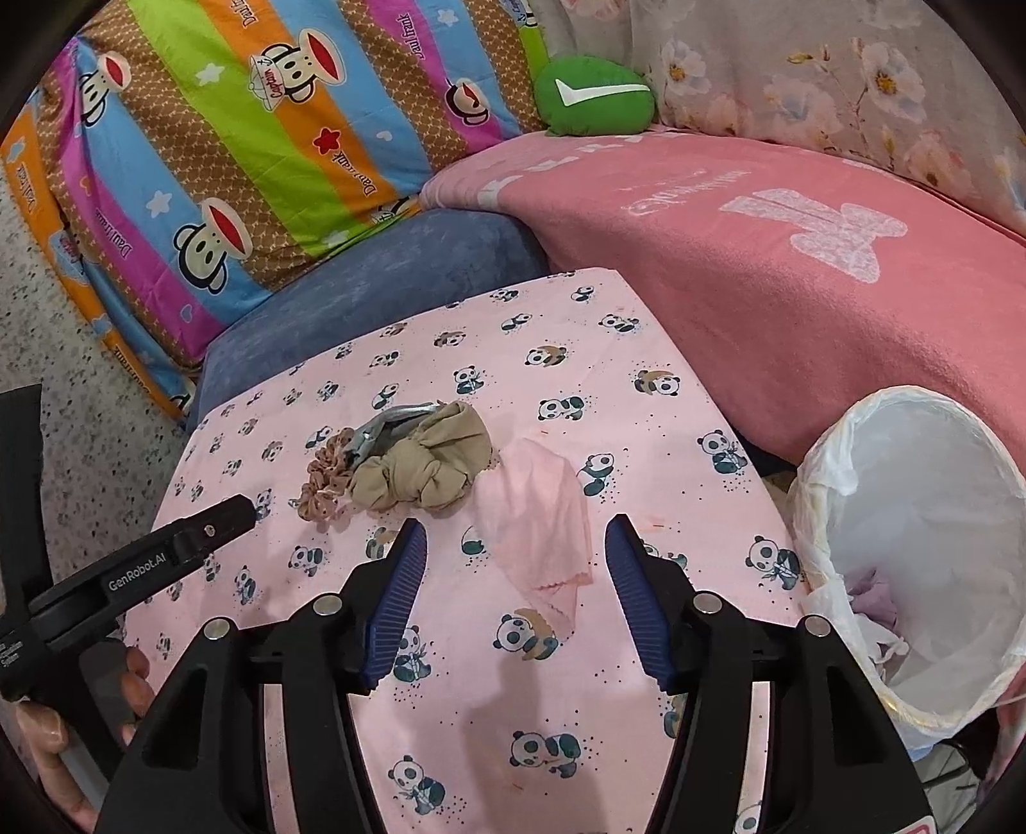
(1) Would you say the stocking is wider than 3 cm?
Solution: Yes.
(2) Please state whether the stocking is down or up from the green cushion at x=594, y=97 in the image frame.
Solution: Down.
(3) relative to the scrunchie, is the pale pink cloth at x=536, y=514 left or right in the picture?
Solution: Right.
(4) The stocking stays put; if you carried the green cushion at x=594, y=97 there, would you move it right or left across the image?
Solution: Left.
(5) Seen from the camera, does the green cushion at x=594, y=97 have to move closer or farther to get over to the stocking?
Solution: Closer.
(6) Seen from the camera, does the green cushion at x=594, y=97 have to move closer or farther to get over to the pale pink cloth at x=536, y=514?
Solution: Closer.
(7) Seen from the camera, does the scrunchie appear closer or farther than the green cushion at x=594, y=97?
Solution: Closer.
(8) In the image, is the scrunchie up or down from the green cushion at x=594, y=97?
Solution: Down.
